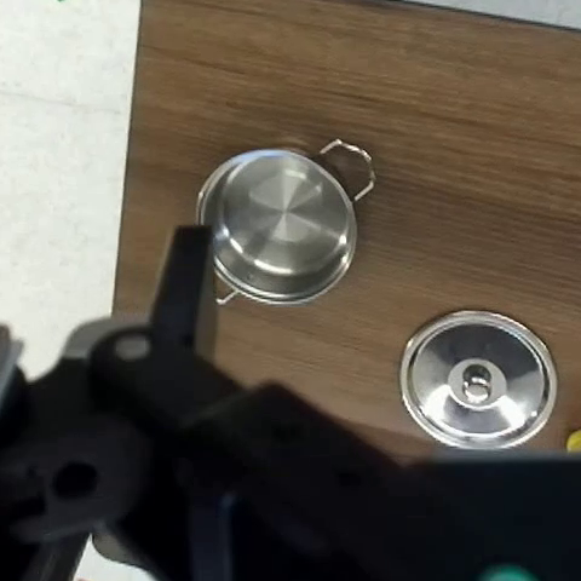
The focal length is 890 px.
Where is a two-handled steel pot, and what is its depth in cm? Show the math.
Position in the image: (281, 225)
Edges: (277, 149), (277, 305)
Span in pixels = 305 - 149 = 156 px
Actual span ≈ 10.1 cm
Depth = focal length × actual span / span in pixels = 890 × 10.1 / 156 = 57.6 cm
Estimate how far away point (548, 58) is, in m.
0.510
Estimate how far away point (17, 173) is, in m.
1.510
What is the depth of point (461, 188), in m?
0.543
